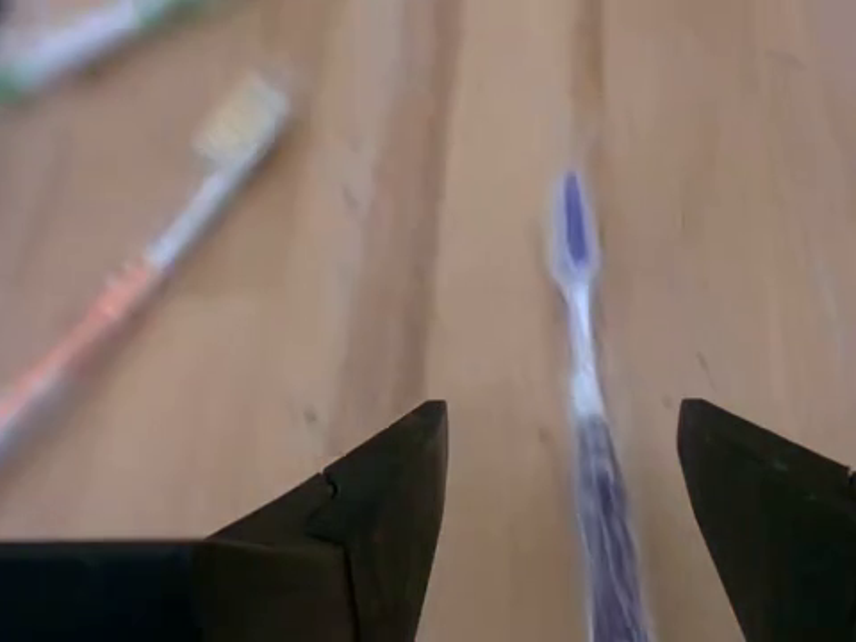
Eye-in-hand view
> From the fingertips, how far forward (along the gripper axis) is the blue-purple toothbrush at pixel 578,339? Measure in mm.
49 millimeters.
> Robot, how far forward along the gripper's pointing direction is the orange-and-white toothbrush at pixel 102,311 from your fingertips? Measure in mm.
71 millimeters.
> To center the gripper on the orange-and-white toothbrush at pixel 102,311, go left or right?
Left.
> What side-to-side motion aligns the claw with the blue-purple toothbrush at pixel 578,339? Measure in mm.
Right: 9 millimeters.
